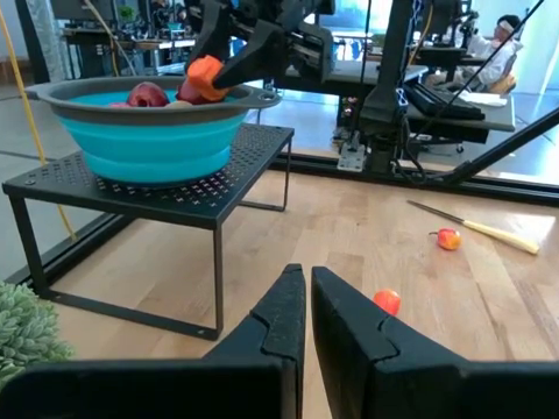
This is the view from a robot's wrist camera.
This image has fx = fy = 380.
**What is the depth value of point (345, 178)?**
~77.2 centimetres.

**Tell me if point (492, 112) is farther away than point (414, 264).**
Yes.

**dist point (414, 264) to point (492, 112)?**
~82.9 centimetres.

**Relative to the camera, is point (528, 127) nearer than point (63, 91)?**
No.

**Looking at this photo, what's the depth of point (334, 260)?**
~50.4 centimetres.

